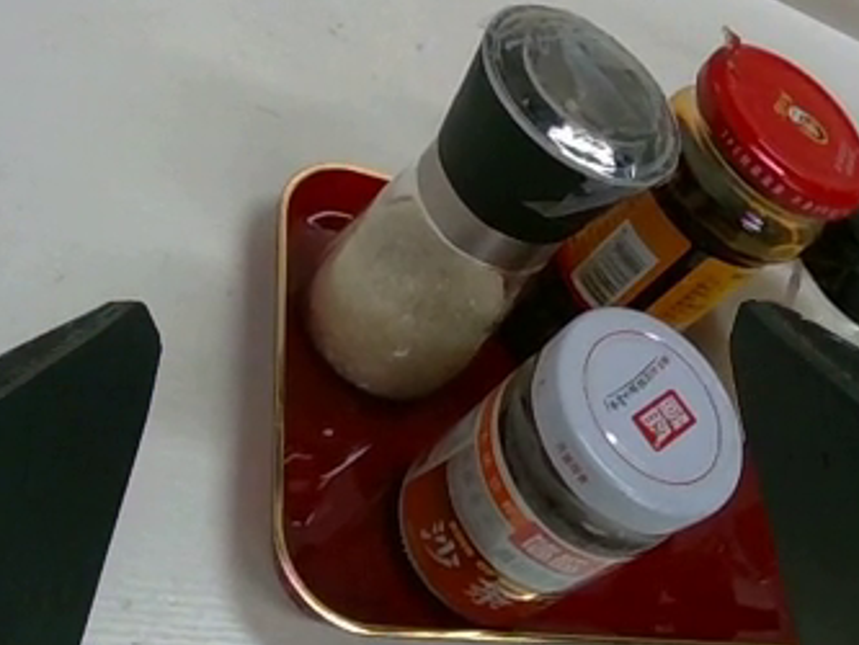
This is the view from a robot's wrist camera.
| length of the white-lidded jar at pixel (x=602, y=450) | 106 mm |
| the red tray distance from lens | 362 mm |
| the white-lidded jar at pixel (x=602, y=450) span across | 58 mm |
| distance camera to the white-lidded jar at pixel (x=602, y=450) | 250 mm |
